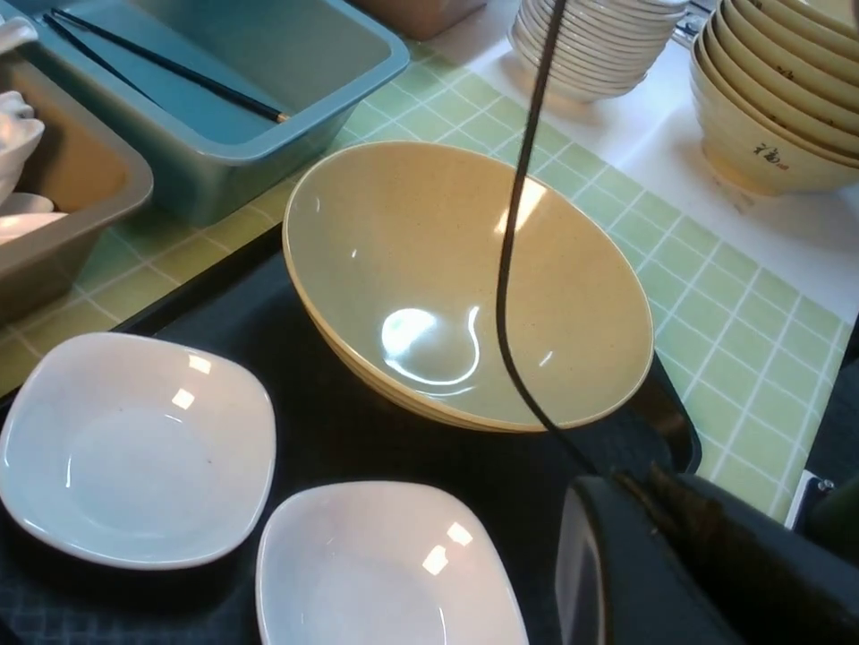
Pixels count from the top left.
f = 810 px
> depth check: the tan bowl at x=398, y=202 vs the white bowl at x=136, y=440, which is farther
the tan bowl
> The white bowl at x=136, y=440 — how wide is it in reality? No need to be exact.
approx. 5 inches
